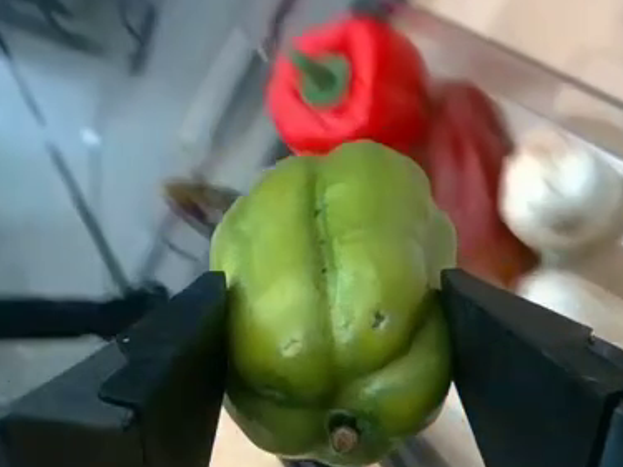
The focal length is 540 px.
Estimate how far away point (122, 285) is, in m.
2.14
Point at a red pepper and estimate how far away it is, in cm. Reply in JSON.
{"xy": [348, 83], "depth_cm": 26.8}
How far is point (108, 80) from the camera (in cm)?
247.2
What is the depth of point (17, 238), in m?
2.96
